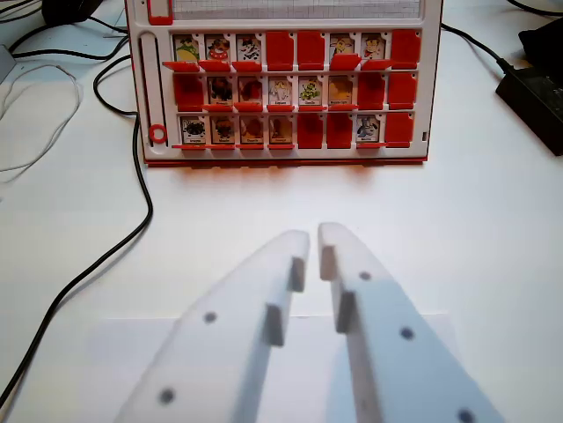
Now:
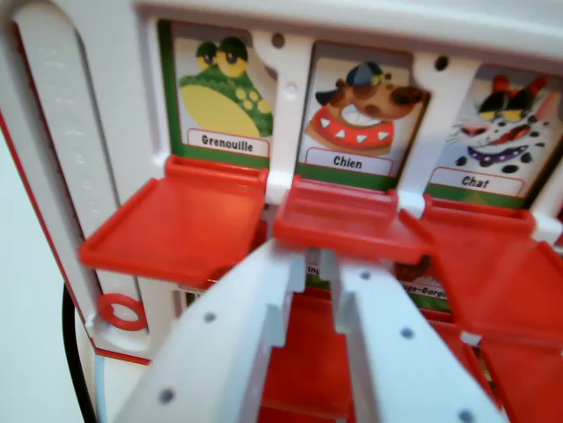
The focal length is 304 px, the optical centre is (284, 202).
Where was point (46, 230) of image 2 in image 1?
[137, 97]
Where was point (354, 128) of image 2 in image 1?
[218, 53]
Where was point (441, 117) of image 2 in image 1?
[232, 46]
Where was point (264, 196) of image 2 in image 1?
[198, 69]
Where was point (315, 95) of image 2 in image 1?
[207, 47]
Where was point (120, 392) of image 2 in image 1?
[154, 178]
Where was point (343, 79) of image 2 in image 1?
[213, 42]
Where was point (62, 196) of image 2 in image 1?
[143, 85]
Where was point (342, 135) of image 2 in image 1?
[216, 56]
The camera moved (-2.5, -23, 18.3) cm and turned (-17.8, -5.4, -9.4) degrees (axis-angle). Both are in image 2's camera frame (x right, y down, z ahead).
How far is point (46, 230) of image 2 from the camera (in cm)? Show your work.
In image 1: (137, 97)
Lens distortion: small
Without the rotation = (137, 97) rotated by (17.8, 5.4, 9.4) degrees = (177, -44)
Disparity in y = -44 − 230 = -274 px
Pixels from centre = -44 − 202 = -246 px
Depth = (focal length × move down − pixels from centre × move ahead) ÷ disparity = (304 × (-23) − (-246) × 18.3) ÷ (-274) = (-6992 − (-4501.8)) ÷ (-274) = -2490.2 ÷ (-274) = 9.1 cm
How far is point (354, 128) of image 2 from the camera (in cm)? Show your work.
In image 1: (218, 53)
Lens distortion: small
Without the rotation = (218, 53) rotated by (17.8, 5.4, 9.4) degrees = (275, -96)
Disparity in y = -96 − 128 = -224 px
Pixels from centre = -96 − 202 = -298 px
Depth = (focal length × move down − pixels from centre × move ahead) ÷ disparity = (304 × (-23) − (-298) × 18.3) ÷ (-224) = (-6992 − (-5453.4)) ÷ (-224) = -1538.6 ÷ (-224) = 6.9 cm
